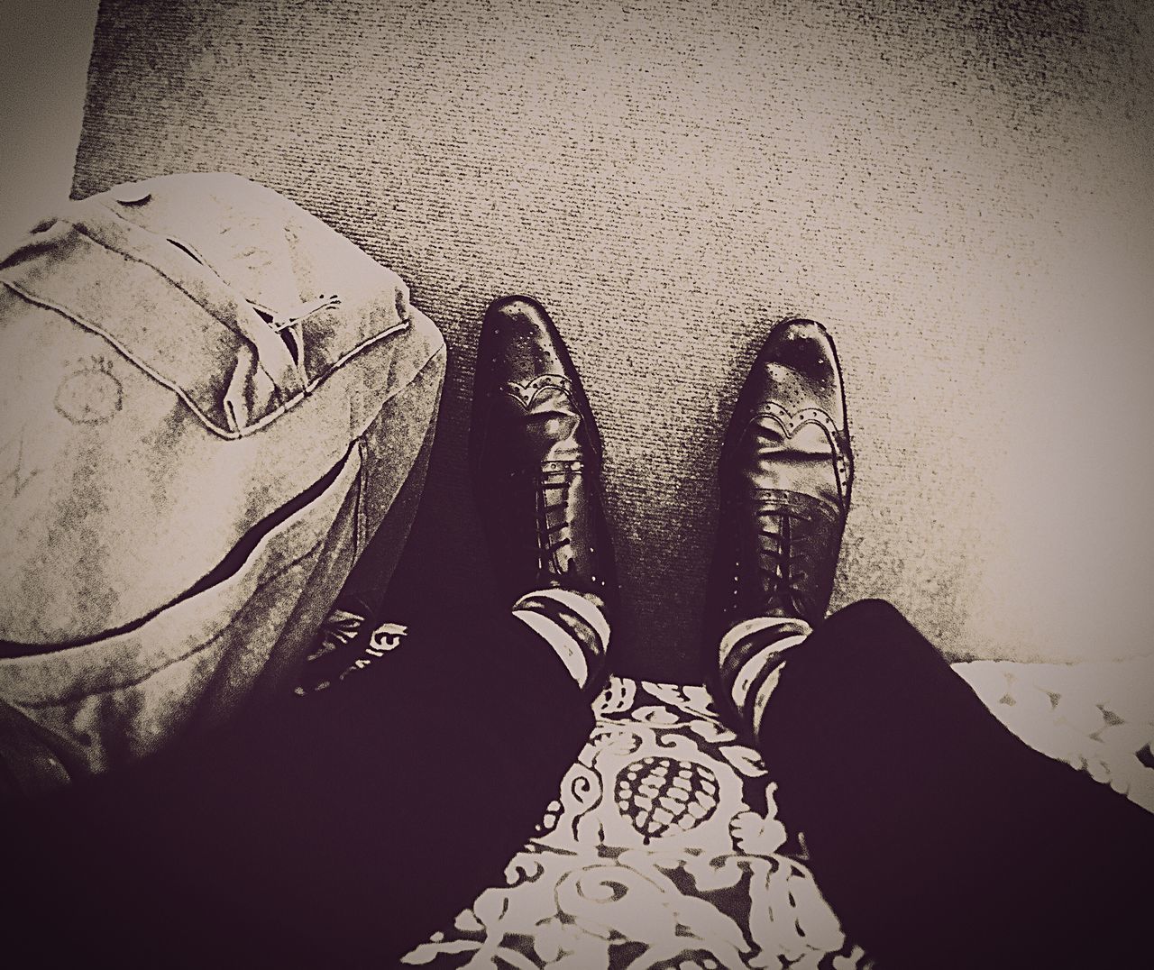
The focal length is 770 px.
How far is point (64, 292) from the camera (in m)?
0.384
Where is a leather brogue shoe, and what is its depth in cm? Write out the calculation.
Location: (783, 486)
Endpoints: (762, 615), (806, 322)
Span in pixels = √((806 − 762)² + (615 − 322)²) = 296 px
Actual span ≈ 22.0 cm
Depth = focal length × actual span ÷ span in pixels = 770 × 22.0 ÷ 296 = 57.2 cm
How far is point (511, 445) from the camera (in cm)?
57.9
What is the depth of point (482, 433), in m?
0.584
